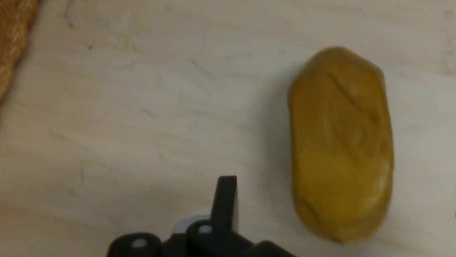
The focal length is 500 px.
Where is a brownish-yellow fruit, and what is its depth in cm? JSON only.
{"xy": [341, 127], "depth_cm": 21.5}
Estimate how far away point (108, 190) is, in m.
0.258
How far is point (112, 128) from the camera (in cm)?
26.6
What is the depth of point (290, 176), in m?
0.257
